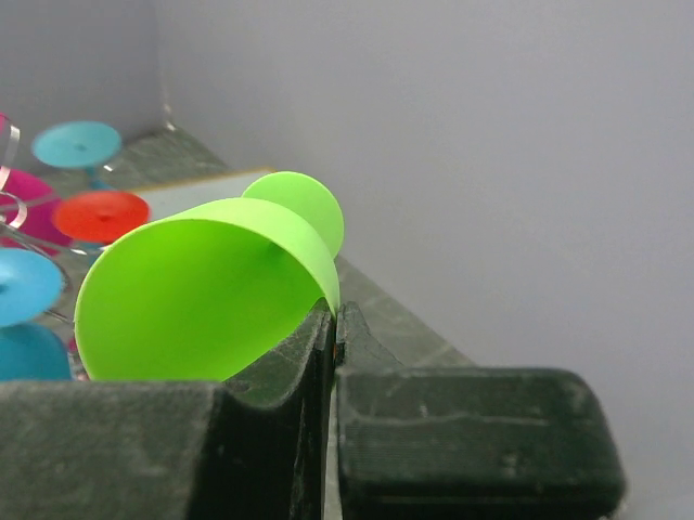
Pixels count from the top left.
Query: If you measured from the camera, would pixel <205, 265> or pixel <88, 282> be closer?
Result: pixel <88, 282>
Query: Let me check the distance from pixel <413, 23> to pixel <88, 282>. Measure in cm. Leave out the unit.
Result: 52.2
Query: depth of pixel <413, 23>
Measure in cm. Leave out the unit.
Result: 52.7
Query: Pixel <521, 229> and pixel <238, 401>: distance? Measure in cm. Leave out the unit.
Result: 59.3
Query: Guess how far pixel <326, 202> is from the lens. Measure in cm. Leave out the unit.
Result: 28.3
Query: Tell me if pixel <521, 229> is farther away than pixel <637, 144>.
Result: yes
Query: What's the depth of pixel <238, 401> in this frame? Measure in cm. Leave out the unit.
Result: 3.4
